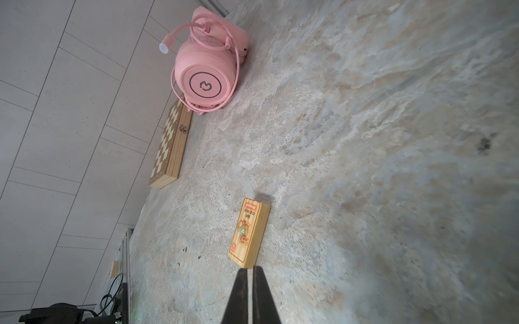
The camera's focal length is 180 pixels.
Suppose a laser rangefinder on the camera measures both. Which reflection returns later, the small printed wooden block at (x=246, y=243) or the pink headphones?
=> the pink headphones
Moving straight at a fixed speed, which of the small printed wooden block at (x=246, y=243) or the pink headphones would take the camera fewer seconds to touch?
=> the small printed wooden block
